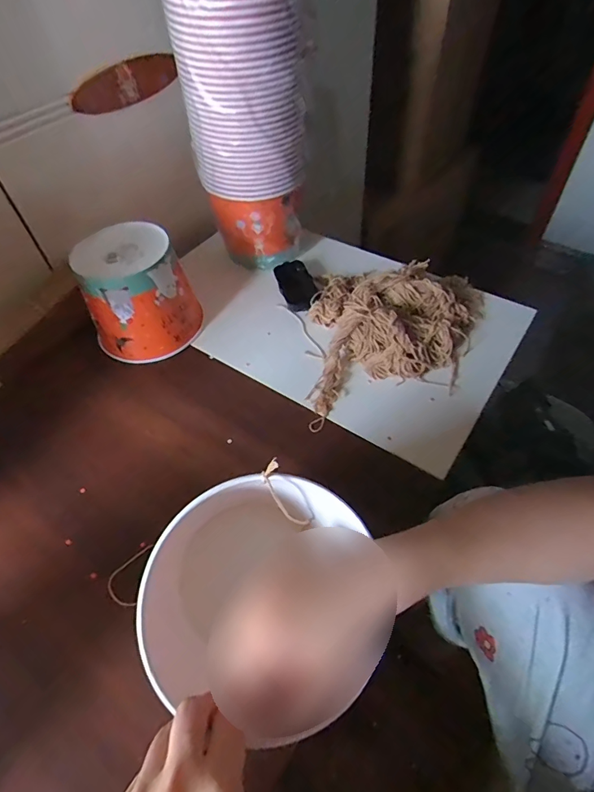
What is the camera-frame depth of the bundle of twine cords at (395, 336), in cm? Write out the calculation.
Edges: (308, 314), (482, 314)
Physical size across the line of sight ≈ 23.6 cm
Apparent size = 482 - 308 = 174 px
Focal length ≈ 430 px
Distance = focal length × physical size / apparent size = 430 × 23.6 / 174 = 58.3 cm
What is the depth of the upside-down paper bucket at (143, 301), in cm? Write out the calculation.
Edges: (112, 225), (163, 360)
Physical size across the line of sight ≈ 20.2 cm
Apparent size = √((163 - 112)² + (360 - 225)²) = 144 px
Distance = focal length × physical size / apparent size = 430 × 20.2 / 144 = 60.3 cm
